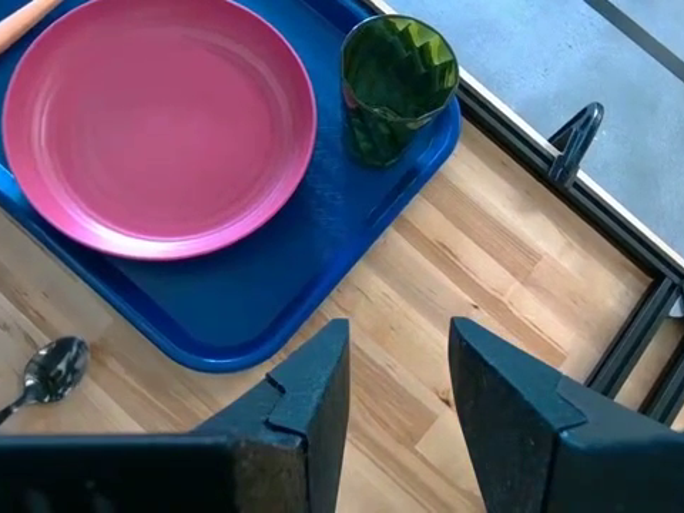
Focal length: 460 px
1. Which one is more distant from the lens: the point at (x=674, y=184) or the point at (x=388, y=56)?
point at (x=674, y=184)
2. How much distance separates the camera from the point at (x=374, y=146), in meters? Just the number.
0.387
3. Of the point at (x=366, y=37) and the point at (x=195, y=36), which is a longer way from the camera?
point at (x=195, y=36)
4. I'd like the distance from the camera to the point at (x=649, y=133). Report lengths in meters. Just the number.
1.479
